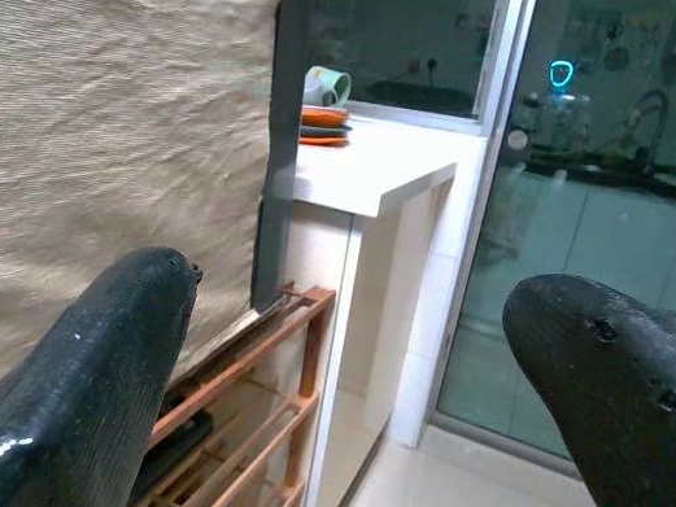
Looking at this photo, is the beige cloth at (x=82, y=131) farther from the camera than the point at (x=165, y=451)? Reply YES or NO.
NO
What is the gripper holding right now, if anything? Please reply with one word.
Nothing
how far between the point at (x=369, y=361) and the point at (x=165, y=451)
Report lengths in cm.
46.0
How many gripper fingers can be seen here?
There are two gripper fingers in view.
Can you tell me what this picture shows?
Two dark gripper fingers reach into a home interior with a beige fabric sheet, a wooden slatted rack, a white-topped counter and a glass door with a kitchen area visible through it.
